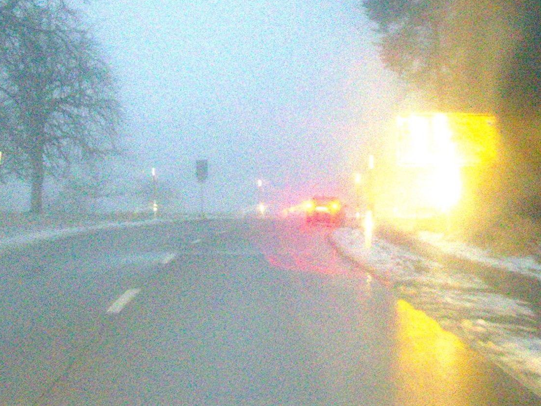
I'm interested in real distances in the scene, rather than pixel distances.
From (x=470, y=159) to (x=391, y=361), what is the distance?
7052mm

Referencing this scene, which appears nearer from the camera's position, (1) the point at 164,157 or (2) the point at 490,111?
(2) the point at 490,111

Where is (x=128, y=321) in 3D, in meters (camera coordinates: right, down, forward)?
(-1.49, 1.24, 17.64)

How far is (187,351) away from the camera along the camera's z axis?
14666 millimetres

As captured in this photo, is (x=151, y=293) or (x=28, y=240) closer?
(x=151, y=293)

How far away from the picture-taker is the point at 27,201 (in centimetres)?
3887

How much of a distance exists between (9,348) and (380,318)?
1572 inches

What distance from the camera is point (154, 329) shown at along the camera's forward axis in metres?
16.6

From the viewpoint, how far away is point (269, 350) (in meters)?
15.2

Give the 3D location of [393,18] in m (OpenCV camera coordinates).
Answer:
(4.01, -5.96, 54.50)

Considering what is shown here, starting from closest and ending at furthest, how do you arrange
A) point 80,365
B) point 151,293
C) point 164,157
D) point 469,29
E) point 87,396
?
point 87,396
point 80,365
point 151,293
point 469,29
point 164,157

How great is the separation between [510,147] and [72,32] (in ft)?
49.8

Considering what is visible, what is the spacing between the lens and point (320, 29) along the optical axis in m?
54.7

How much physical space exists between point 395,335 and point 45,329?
38.3 meters

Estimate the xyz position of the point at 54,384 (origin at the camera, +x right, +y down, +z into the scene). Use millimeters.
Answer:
(-1598, 1338, 12449)

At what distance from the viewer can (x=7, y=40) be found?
52959 millimetres

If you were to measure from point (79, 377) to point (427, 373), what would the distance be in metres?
42.6

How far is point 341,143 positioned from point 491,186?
509cm

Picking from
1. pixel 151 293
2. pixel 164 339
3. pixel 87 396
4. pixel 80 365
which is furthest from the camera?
pixel 151 293

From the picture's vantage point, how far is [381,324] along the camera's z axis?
54.7 metres

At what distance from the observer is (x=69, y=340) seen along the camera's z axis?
15398 millimetres

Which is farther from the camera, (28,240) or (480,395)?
(480,395)

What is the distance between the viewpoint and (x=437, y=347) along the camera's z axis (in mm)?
54659
